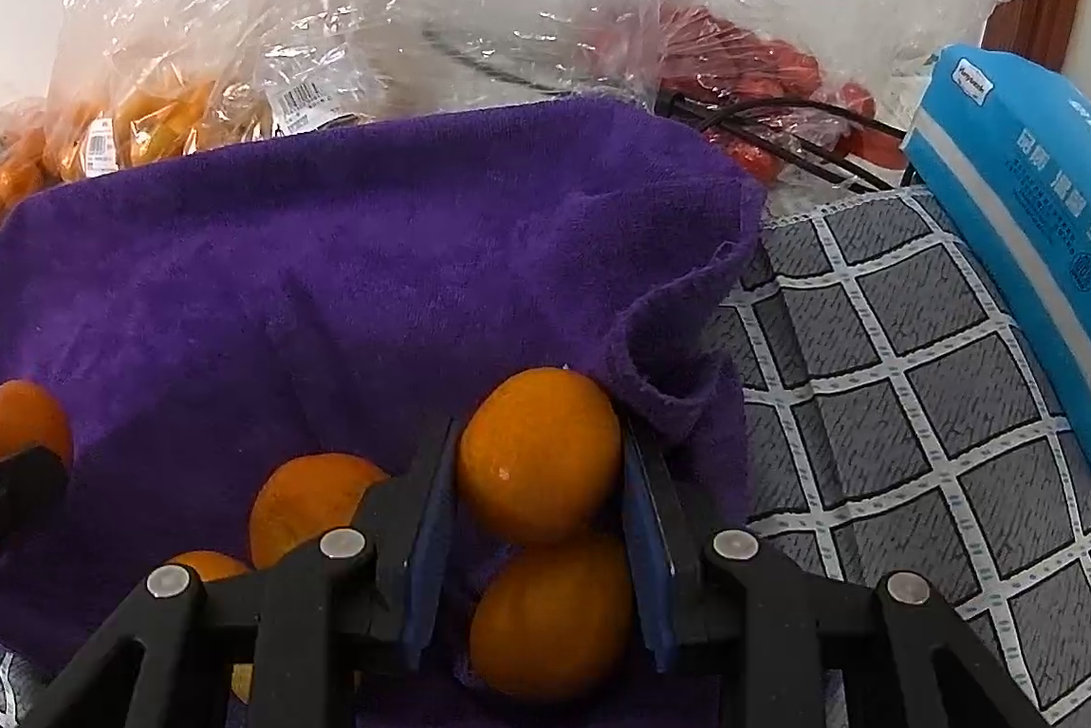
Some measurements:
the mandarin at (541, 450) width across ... 3.0 cm
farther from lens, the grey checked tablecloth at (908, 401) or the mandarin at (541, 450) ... the grey checked tablecloth
